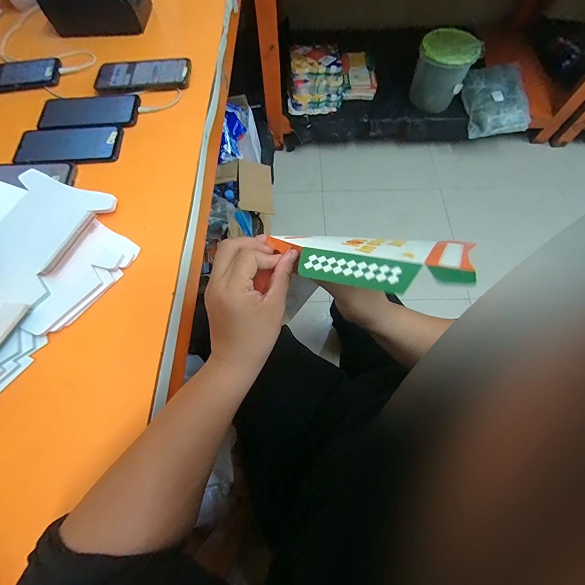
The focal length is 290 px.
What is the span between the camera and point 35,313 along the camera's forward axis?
362 millimetres

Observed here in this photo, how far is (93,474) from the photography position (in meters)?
0.30

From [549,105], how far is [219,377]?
202.0 cm

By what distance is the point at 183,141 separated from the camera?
1.605ft

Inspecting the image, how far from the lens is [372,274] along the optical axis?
23.4 centimetres

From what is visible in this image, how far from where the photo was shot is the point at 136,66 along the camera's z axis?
54.7 centimetres

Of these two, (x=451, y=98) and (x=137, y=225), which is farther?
(x=451, y=98)

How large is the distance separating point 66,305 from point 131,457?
237mm

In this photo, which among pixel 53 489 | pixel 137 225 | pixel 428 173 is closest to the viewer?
pixel 53 489

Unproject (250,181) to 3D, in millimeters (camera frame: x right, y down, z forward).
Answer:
(-154, -409, 1078)

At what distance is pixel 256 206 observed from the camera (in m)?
1.03

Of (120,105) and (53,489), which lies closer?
(53,489)

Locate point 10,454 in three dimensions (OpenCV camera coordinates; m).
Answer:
(-0.303, 0.174, 0.312)

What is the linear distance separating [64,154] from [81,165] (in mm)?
40

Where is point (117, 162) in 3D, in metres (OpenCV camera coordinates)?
(-0.280, -0.209, 0.467)

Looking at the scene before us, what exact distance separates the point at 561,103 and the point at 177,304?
2169 mm

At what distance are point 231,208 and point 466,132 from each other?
1.22 m

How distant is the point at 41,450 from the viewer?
314 millimetres

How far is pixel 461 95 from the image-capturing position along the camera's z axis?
4.410 feet

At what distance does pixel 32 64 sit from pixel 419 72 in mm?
1383

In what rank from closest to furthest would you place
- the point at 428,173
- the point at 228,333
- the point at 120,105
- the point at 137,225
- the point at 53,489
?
the point at 228,333
the point at 53,489
the point at 137,225
the point at 120,105
the point at 428,173

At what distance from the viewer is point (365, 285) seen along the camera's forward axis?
230 millimetres

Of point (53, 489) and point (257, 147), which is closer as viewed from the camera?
point (53, 489)
